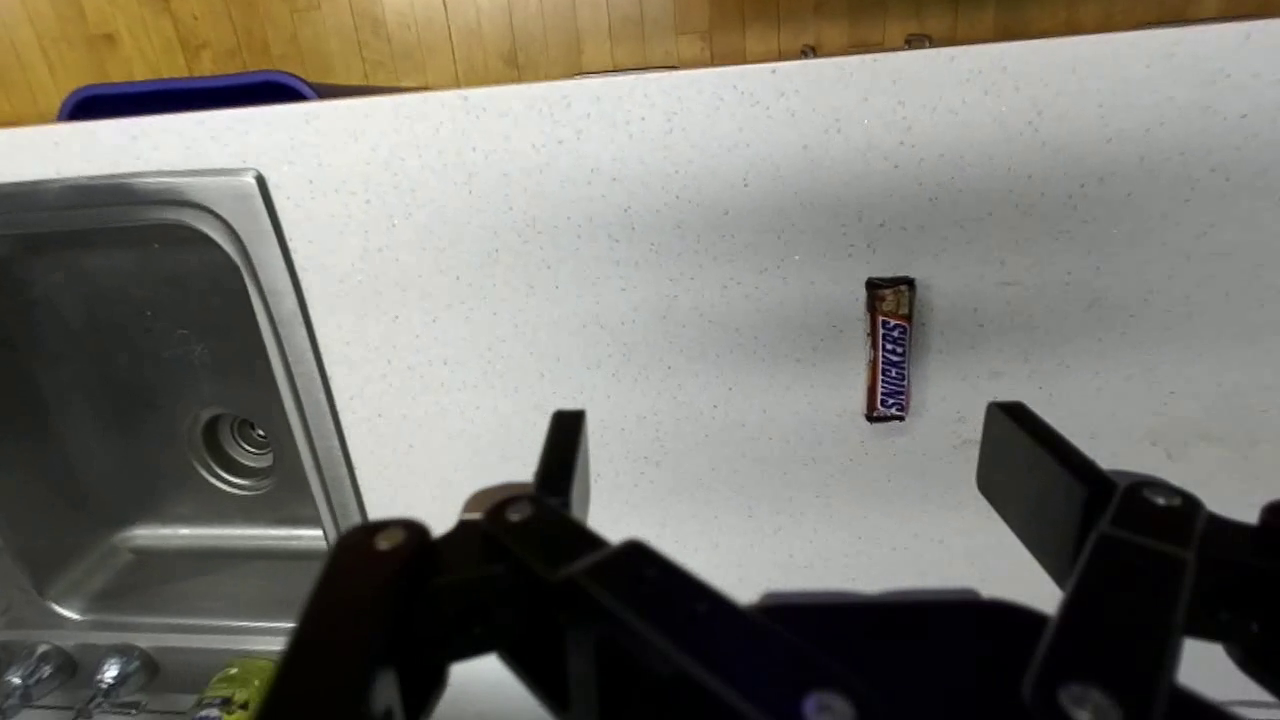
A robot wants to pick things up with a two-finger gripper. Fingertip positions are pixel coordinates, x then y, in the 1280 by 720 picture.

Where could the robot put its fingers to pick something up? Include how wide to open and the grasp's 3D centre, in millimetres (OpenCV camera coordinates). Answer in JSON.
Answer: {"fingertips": [[852, 349], [920, 346]], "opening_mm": 49, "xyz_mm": [178, -3, 542]}

